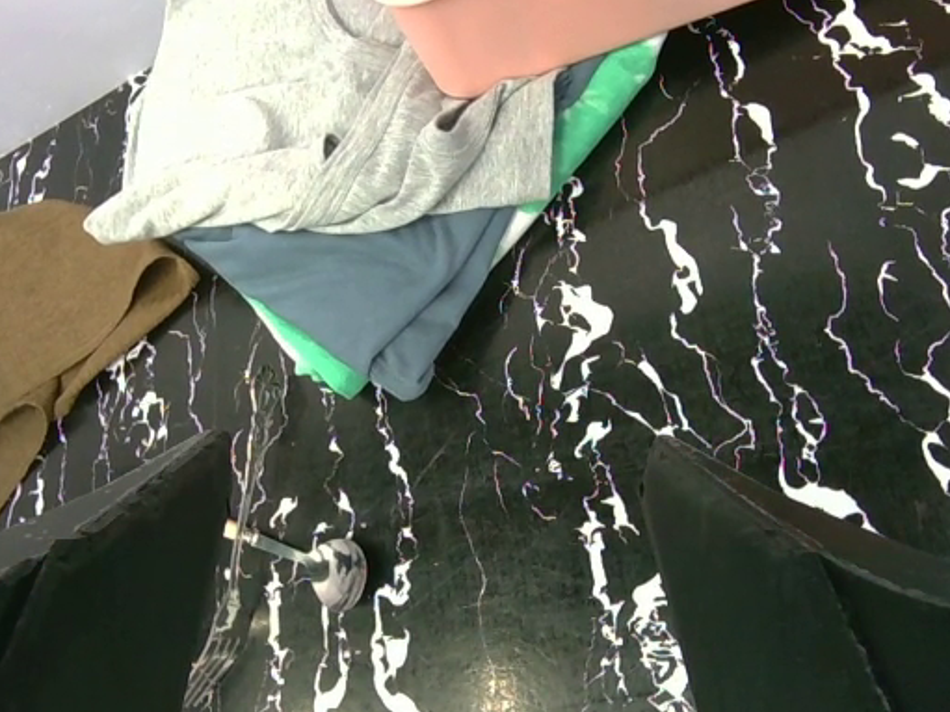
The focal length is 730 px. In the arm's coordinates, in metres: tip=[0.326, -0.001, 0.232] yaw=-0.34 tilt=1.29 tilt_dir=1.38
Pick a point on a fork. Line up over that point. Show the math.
Fork: at (220, 653)
Going straight down, the gripper lands at: (657, 552)
Error right in the image ≈ -0.257 m
Error up in the image ≈ -0.042 m
Image right, in the arm's axes = (cos(yaw), sin(yaw)) = (cos(-0.34), sin(-0.34)) = (0.943, -0.333)
Image up, in the arm's axes = (-sin(yaw), cos(yaw)) = (0.333, 0.943)
Move = error right × image right + error up × image up = -0.257 × (0.943, -0.333) + (-0.042) × (0.333, 0.943) = (-0.256, 0.046) m
New position = tip + move = (0.326, -0.001) + (-0.256, 0.046) = (0.070, 0.045) m
Length of the move = √((-0.256)² + 0.046²) = 0.260 m
Lined up already (within 0.02 m)? 0.260 ≥ 0.02, so no
